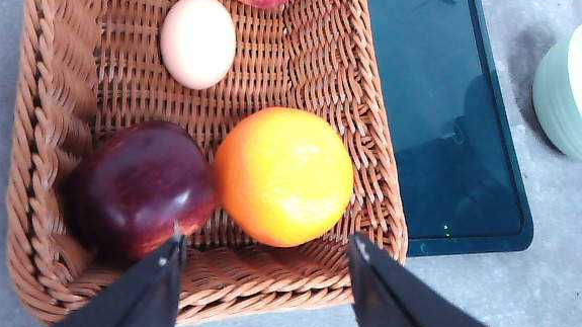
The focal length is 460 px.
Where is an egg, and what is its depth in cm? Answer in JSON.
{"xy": [198, 30], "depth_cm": 26.4}
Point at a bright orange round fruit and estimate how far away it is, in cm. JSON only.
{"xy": [283, 163], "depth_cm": 23.3}
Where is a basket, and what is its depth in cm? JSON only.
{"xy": [94, 79], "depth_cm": 26.5}
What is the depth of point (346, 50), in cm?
30.0
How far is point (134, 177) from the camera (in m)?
0.201
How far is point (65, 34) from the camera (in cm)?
23.1
